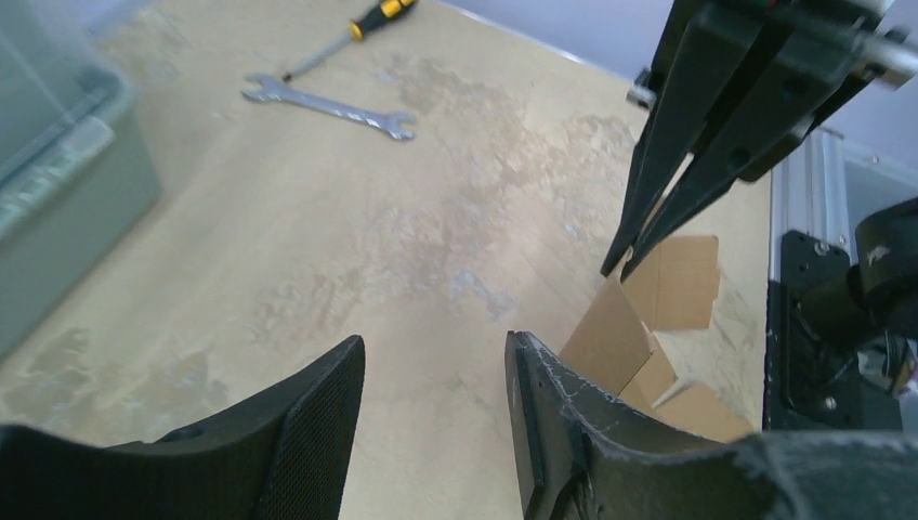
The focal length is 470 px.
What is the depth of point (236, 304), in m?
0.356
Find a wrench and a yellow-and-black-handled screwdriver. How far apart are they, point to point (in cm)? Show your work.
Wrench: at (275, 91), depth ≈ 45.6 cm
Yellow-and-black-handled screwdriver: at (362, 26), depth ≈ 50.4 cm
Difference in the image plane ≈ 11.6 cm
Depth difference = 50.4 - 45.6 = 4.8 cm
Total distance = √(difference in the image plane² + depth difference²) = √(11.6² + 4.8²) = 12.6 cm
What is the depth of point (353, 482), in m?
0.316
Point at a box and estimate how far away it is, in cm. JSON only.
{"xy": [664, 298], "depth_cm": 39.7}
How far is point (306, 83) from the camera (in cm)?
47.3
